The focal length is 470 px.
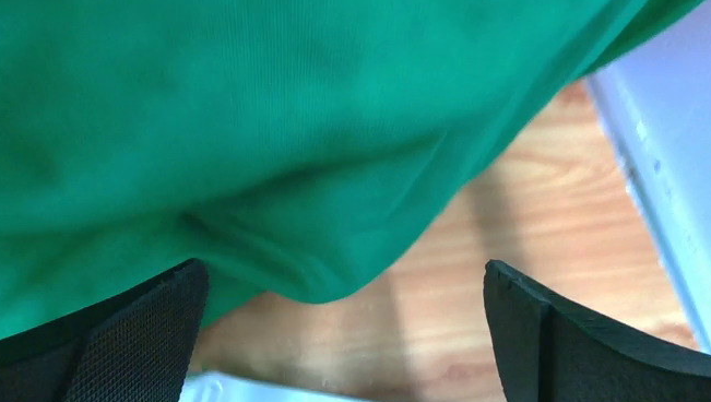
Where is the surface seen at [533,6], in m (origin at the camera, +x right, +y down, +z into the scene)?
(0.043, -0.047, 0.114)

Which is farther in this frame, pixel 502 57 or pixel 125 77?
pixel 502 57

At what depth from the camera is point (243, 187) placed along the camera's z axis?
12.1 cm

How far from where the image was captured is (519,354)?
0.376 ft

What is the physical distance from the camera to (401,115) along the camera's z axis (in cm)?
11.3

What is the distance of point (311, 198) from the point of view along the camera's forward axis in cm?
13.4

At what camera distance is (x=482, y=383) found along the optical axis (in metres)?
0.232

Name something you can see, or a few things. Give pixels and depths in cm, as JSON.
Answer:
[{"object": "green shirt", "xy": [233, 94], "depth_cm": 9.6}]

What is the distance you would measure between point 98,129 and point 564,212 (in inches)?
10.31

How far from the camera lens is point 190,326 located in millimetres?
135

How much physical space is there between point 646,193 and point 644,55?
0.109m

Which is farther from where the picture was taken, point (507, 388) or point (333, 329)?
point (333, 329)

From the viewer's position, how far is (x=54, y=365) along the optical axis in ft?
0.252

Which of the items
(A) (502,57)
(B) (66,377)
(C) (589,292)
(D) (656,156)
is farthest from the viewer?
(D) (656,156)

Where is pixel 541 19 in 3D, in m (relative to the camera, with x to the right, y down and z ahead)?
(0.047, -0.046, 0.118)

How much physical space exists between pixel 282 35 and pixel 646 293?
269 mm

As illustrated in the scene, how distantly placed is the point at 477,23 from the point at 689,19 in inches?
11.68

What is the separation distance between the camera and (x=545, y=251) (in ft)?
0.887
